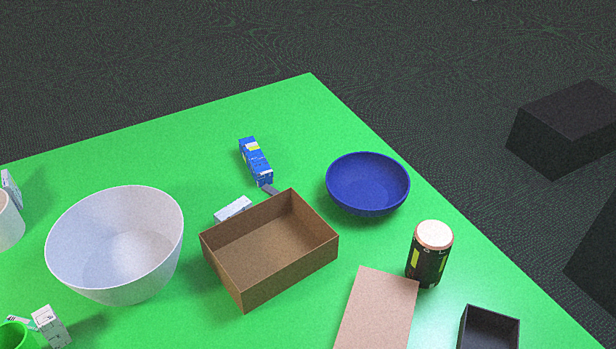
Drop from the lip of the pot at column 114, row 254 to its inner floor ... 3.8 inches
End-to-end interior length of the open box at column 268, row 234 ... 7.9 inches
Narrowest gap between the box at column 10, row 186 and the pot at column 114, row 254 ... 7.4 inches
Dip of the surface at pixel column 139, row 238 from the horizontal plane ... 0 deg
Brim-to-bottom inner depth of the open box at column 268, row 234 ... 2.7 inches
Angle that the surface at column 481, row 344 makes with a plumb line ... 90 deg
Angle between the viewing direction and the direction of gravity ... 46 deg
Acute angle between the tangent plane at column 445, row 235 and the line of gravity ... 90 deg
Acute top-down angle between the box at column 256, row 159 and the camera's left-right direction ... 66 deg
